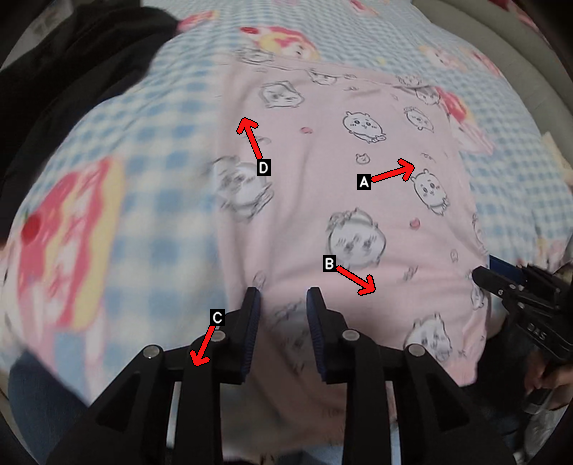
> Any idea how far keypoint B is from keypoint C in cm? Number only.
10.9
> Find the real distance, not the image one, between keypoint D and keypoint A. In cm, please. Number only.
15.2
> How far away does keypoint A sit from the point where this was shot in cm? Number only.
16.9
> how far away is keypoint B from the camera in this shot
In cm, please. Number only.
12.9
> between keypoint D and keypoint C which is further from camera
keypoint D
